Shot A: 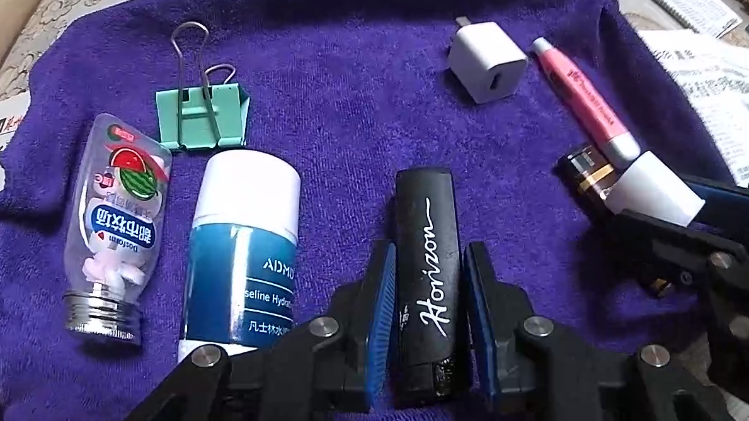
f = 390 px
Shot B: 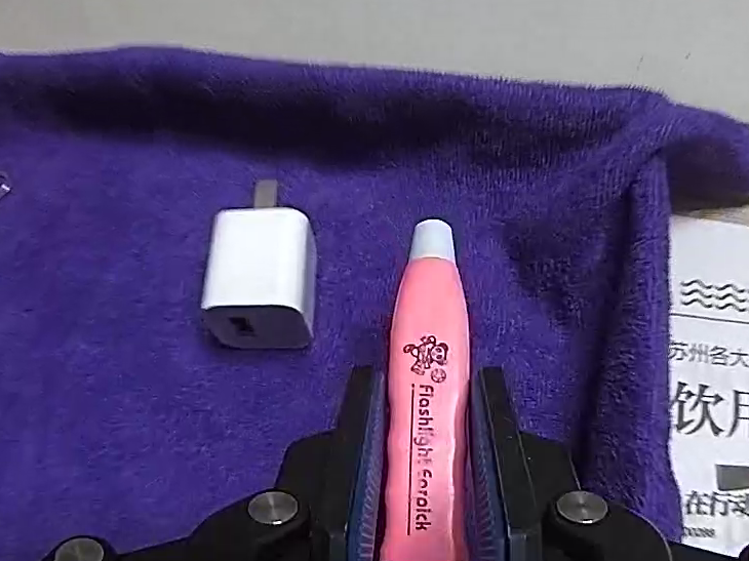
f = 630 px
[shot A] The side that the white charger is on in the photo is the right.
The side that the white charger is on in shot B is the left.
